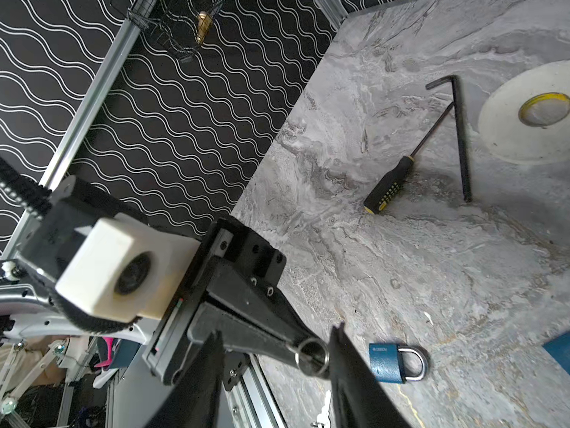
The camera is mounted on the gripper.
The left/right displacement of the black-and-yellow screwdriver at (x=390, y=182) relative to the tool tip is 17.1 cm right.
The black hex key at (x=459, y=135) lies roughly 37.3 cm from the fingertips.
Projected onto the approach axis, the distance from the fingertips to the black-and-yellow screwdriver at (x=390, y=182) comes to 27.6 cm.
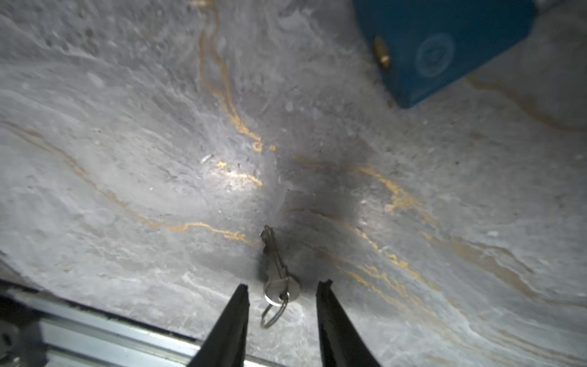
The loose key at (x=276, y=273) lies roughly 1.1 cm from the fingertips.
